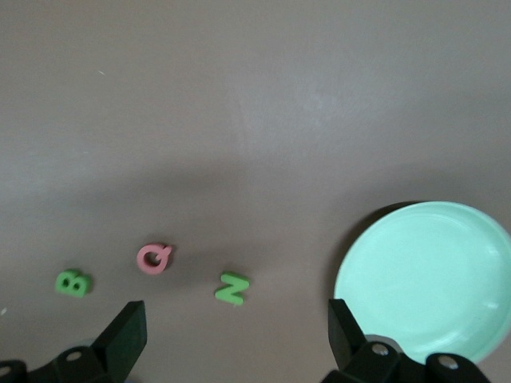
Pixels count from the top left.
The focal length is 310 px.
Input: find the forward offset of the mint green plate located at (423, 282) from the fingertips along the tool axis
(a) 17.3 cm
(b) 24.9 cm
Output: a
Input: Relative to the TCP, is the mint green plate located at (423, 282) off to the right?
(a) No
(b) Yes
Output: b
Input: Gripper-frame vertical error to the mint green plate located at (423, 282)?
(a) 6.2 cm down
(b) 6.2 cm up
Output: a
